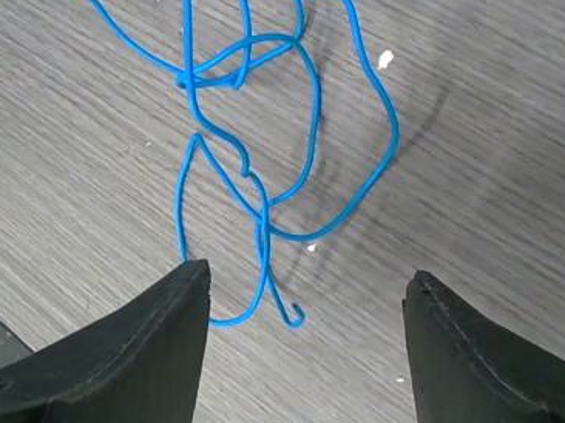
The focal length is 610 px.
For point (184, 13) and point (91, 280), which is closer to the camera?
point (184, 13)

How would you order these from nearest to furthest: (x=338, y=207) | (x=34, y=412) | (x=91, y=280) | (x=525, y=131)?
(x=34, y=412) → (x=525, y=131) → (x=338, y=207) → (x=91, y=280)

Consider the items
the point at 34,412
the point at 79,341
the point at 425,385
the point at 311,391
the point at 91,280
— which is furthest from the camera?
the point at 91,280

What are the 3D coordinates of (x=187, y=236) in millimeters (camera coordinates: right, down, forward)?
(-33, 9, 215)

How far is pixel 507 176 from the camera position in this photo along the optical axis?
0.506 feet

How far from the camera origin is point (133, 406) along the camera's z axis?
0.295 feet

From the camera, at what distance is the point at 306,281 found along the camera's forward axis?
194 mm

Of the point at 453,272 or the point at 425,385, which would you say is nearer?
the point at 425,385

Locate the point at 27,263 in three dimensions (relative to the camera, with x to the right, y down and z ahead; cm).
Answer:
(-10.9, 2.2, 26.5)

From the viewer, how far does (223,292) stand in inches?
8.39

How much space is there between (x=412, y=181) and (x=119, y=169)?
111 millimetres

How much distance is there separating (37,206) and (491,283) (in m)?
0.182

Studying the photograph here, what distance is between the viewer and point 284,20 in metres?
0.176

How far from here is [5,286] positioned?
0.277 m

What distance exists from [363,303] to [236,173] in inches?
2.28

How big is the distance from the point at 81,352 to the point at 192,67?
11.1cm

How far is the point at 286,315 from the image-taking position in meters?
0.196

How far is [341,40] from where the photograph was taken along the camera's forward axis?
168 millimetres

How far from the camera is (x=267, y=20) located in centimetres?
17.8

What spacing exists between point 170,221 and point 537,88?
0.426 ft

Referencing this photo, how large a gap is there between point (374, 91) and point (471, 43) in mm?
29

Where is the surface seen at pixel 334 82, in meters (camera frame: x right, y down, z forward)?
(0.015, -0.037, 0.173)

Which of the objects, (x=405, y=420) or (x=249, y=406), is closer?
(x=405, y=420)
